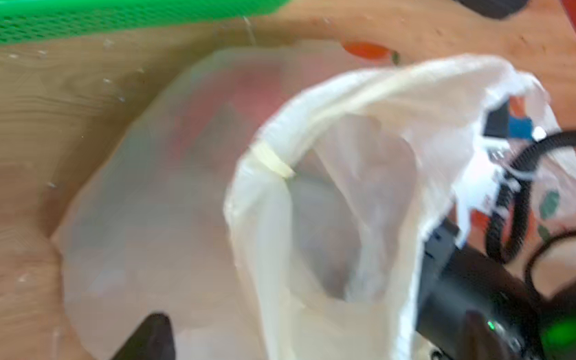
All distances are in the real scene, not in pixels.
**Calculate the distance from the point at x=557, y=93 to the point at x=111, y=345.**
0.586 metres

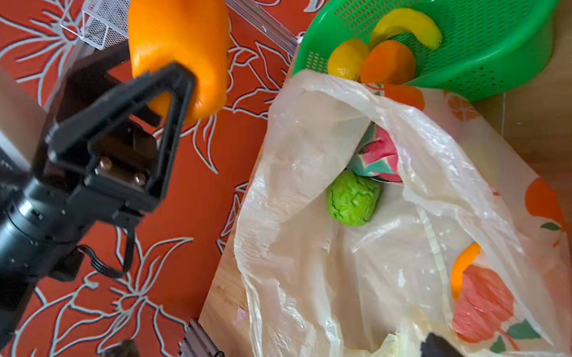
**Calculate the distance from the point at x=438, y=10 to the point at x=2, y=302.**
0.586 metres

